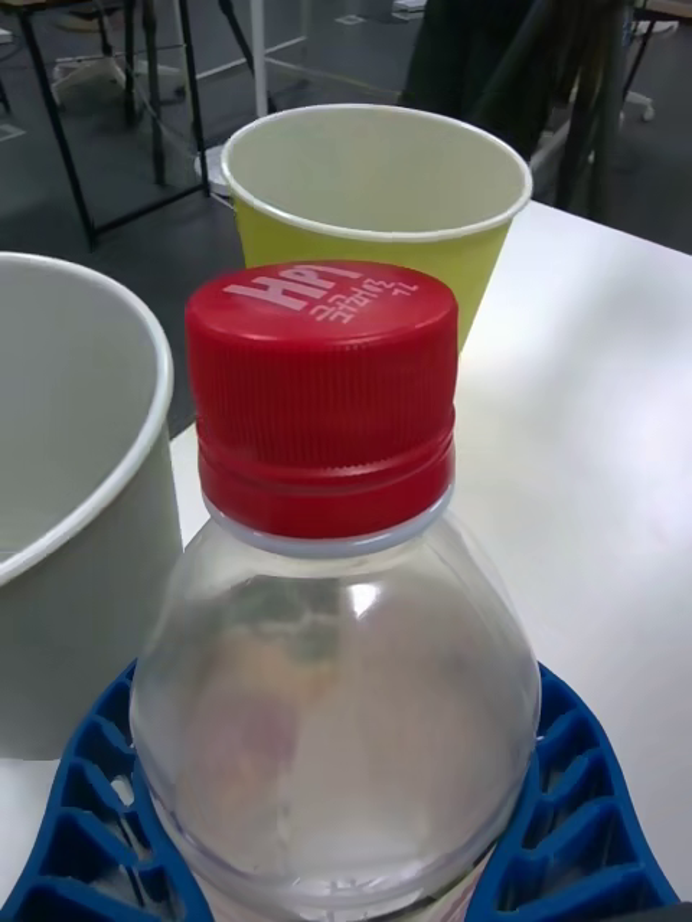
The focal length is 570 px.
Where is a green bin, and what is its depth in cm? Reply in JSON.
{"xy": [378, 216], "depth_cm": 49.1}
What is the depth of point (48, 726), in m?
0.29
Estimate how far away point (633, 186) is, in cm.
268.2
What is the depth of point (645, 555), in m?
0.45
